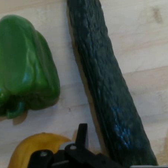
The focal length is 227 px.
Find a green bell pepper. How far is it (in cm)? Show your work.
Position in the image: (14, 66)
Edges: (17, 15), (17, 116)
Size in pixels = 116 - 15 = 101 px
Actual size ≈ 9.0 cm
Distance = focal length × actual size / size in pixels = 227 × 9.0 / 101 = 20.2 cm
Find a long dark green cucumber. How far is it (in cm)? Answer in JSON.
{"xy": [110, 94], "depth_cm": 21.0}
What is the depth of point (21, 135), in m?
0.24
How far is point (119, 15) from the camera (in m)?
0.27
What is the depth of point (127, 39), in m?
0.26
